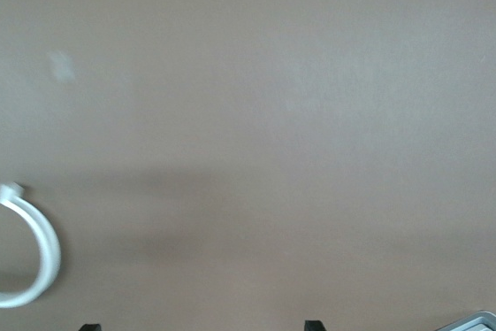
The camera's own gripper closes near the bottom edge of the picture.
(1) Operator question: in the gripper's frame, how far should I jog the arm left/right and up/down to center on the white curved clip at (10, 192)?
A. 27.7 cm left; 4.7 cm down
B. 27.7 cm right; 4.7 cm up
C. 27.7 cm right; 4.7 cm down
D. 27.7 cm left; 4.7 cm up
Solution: D
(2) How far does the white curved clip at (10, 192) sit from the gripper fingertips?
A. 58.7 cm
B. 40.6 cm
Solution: B
